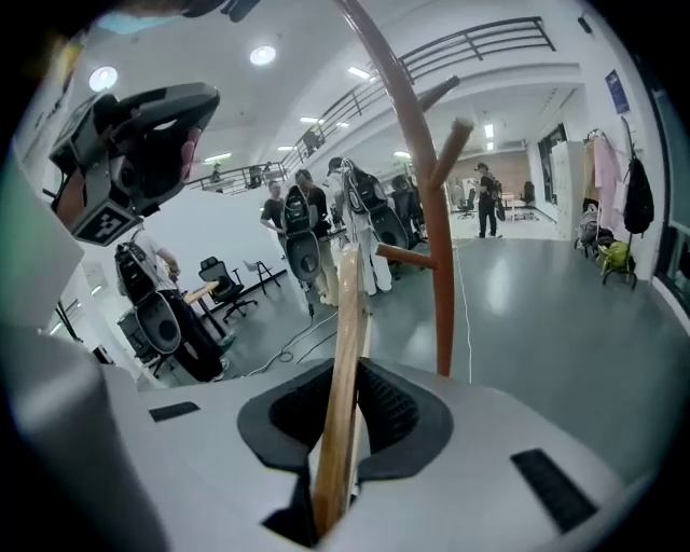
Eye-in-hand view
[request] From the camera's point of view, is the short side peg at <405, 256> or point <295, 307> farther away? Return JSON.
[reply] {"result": "point <295, 307>"}
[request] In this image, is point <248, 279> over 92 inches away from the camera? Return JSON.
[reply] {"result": true}
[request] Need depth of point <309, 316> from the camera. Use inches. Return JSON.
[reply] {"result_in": 76.4}
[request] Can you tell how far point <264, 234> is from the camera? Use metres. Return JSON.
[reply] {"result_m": 3.992}
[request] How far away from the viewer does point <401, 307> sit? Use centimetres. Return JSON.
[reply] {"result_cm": 151.6}
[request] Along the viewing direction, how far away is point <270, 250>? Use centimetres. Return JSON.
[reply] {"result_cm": 407.7}
